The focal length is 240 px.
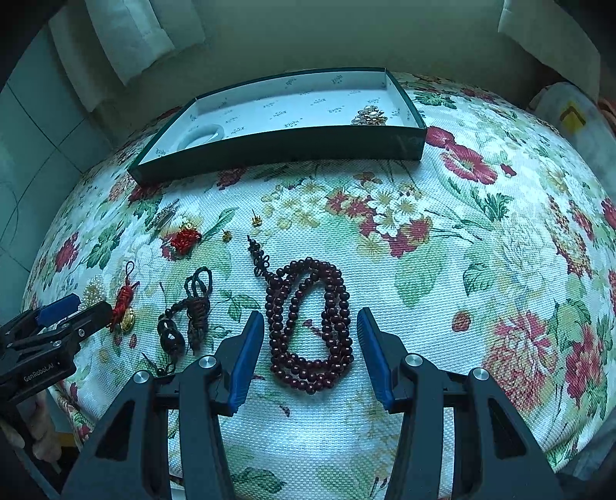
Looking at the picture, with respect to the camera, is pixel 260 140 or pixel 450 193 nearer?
pixel 450 193

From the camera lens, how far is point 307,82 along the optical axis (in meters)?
0.295

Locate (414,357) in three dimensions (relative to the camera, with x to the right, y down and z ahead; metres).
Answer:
(0.038, 0.037, 0.076)

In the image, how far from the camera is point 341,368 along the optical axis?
110 mm

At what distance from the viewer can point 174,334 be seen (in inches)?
4.93

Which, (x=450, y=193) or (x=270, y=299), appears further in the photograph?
(x=450, y=193)

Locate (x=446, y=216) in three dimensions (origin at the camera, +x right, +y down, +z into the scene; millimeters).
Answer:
(100, -31, 153)

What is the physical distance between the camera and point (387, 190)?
0.173 meters

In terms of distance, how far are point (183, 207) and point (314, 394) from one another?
196 millimetres

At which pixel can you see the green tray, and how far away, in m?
(277, 148), 0.192 m

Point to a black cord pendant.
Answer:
[199,313]

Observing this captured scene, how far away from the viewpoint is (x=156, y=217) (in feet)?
0.664

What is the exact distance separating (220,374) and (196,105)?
43.8cm

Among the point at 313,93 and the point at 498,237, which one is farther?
the point at 313,93

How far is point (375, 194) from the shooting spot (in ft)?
0.566

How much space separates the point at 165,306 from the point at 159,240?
7.0 centimetres

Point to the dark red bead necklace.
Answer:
[312,327]

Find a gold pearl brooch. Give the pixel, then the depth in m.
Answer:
[368, 115], 0.208 m

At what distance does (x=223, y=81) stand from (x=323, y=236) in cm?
58.5

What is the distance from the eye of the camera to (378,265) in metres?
0.142

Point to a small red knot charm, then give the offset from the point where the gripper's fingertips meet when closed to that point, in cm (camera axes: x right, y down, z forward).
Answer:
(184, 237), offset (-10.0, -5.2, 3.7)

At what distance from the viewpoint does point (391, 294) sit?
0.431 ft

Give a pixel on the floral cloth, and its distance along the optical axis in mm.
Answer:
(481, 250), 134 mm
